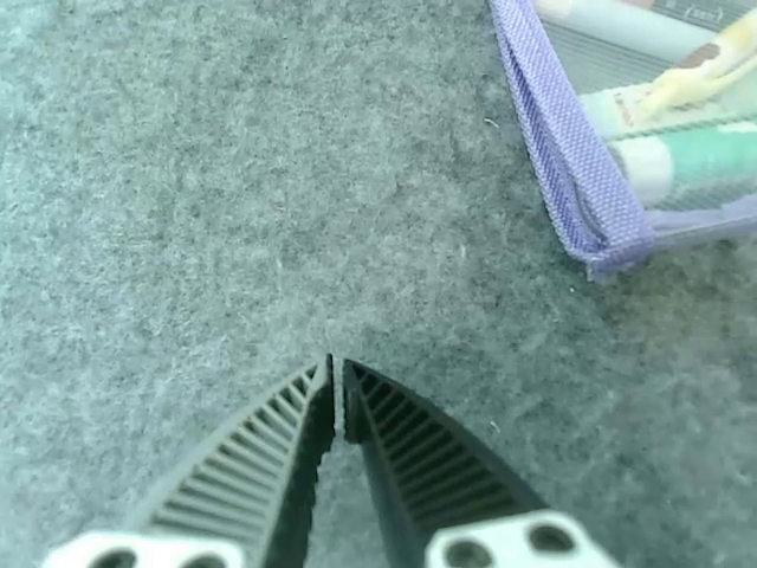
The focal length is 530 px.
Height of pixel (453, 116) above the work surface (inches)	0
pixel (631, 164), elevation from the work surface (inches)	1
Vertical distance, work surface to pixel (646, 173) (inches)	1
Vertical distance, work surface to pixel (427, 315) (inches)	0
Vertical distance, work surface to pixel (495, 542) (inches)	3
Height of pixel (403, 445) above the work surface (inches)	2
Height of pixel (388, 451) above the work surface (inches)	2
